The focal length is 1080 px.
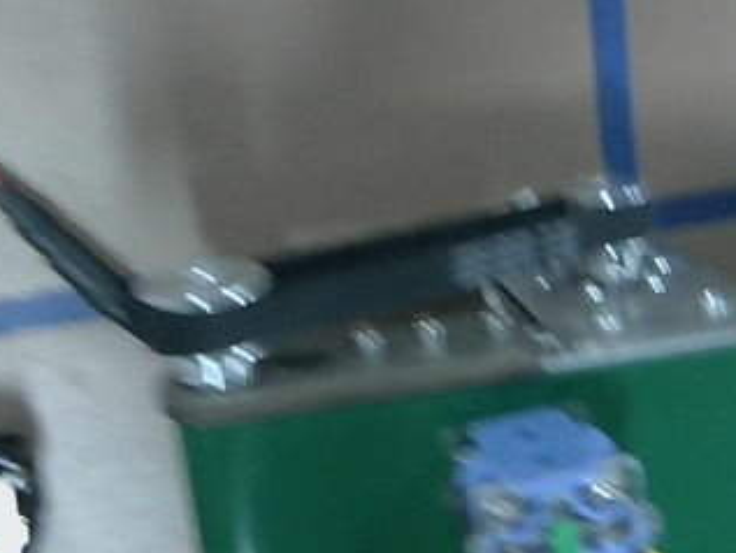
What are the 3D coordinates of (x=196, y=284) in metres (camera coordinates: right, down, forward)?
(-0.037, 0.002, 0.228)

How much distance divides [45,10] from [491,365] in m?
0.141

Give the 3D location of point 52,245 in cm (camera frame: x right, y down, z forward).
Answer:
(-8.2, -0.8, 27.5)

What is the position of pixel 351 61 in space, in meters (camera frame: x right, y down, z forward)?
(-0.004, -0.056, 0.281)

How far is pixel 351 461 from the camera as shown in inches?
9.22

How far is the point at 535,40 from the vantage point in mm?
287

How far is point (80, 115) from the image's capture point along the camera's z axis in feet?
0.894

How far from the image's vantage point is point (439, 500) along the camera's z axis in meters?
0.241

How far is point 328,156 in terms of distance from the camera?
287 mm

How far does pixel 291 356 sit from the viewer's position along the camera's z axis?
0.775 feet

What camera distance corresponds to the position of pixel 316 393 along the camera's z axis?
22.8 centimetres

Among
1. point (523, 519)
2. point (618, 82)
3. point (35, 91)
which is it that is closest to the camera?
point (523, 519)

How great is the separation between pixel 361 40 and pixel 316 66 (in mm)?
13

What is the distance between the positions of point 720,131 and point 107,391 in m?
0.184

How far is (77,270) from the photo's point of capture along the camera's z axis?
0.277m

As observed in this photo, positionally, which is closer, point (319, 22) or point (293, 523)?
point (293, 523)

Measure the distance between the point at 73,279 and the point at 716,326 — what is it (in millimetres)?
157

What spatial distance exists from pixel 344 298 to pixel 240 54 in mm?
82

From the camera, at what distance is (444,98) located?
0.288 m

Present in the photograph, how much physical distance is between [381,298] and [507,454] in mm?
41

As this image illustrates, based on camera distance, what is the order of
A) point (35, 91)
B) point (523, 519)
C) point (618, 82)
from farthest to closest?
point (618, 82), point (35, 91), point (523, 519)

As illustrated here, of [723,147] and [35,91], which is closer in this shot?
[35,91]

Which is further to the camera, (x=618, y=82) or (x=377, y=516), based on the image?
(x=618, y=82)
